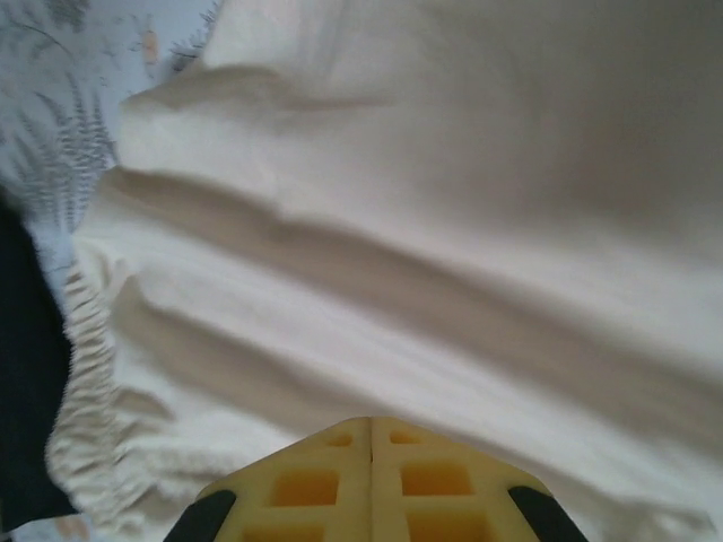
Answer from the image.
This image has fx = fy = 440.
[INFO] less depth (the surface at (276, 313) vs the surface at (638, 88)): the surface at (638, 88)
[INFO] sensor-to-surface at (301, 497) distance: 7.2 centimeters
[INFO] the surface at (375, 199) range from camera: 17.2 centimeters
